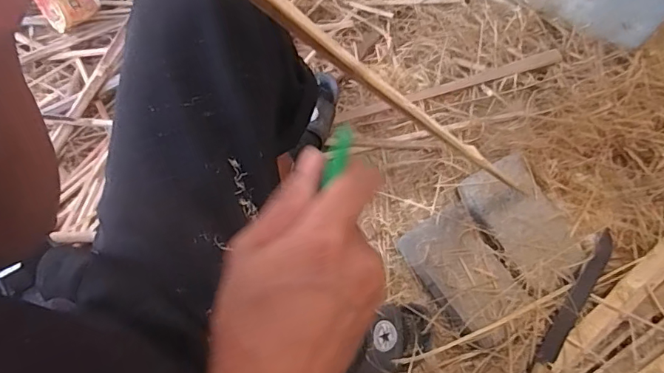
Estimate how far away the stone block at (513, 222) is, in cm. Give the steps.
Edge pixels: (476, 172), (557, 285)
Real size ≈ 22.1 cm
Size in the image = √((557 − 476)² + (285 − 172)²) = 139 px
Focal length ≈ 480 px
Distance from the camera = focal length × real size ÷ size in the image = 480 × 22.1 ÷ 139 = 76.3 cm
